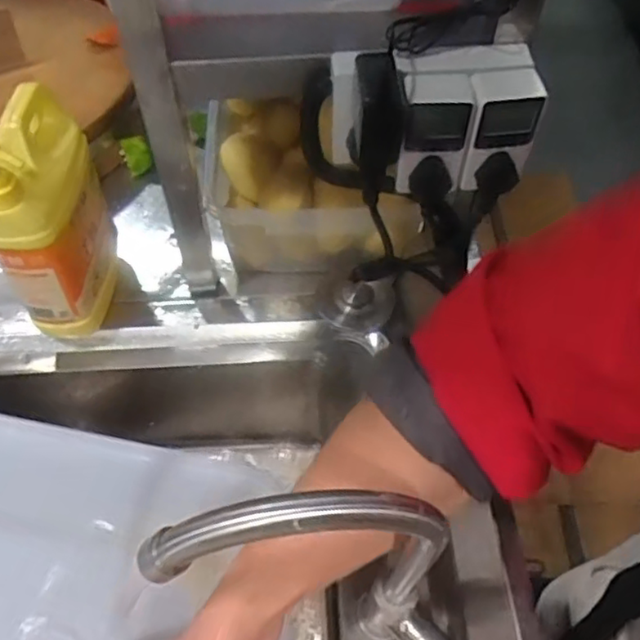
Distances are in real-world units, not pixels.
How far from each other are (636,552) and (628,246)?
0.424 meters

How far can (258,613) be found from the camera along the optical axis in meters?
0.413

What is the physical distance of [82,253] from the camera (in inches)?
24.12

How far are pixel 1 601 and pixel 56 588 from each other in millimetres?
42

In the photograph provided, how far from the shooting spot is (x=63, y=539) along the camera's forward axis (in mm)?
570

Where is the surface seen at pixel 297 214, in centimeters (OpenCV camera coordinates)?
(-2.2, -10.6, 64.5)

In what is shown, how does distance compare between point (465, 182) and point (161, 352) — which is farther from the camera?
point (161, 352)

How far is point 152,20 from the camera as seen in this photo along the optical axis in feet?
1.446

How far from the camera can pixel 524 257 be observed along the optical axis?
353 millimetres

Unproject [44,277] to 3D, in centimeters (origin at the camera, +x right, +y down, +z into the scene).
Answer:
(-25.1, -3.9, 58.4)

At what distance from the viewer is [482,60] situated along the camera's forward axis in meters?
0.462

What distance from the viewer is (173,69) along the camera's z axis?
473 mm

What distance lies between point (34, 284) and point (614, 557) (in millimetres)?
598

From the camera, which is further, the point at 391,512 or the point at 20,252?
the point at 20,252

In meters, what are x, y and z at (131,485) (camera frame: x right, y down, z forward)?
(-0.162, 0.141, 0.560)

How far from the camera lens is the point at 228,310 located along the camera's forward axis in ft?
2.371

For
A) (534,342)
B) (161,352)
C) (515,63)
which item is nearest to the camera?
(534,342)

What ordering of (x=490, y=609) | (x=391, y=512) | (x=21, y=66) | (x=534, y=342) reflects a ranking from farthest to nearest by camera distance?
(x=21, y=66), (x=490, y=609), (x=534, y=342), (x=391, y=512)

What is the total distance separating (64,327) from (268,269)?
9.05 inches

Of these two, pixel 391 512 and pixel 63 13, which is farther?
pixel 63 13

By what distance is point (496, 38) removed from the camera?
1.556 feet

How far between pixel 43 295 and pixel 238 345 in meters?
0.200

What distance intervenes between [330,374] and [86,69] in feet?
1.650
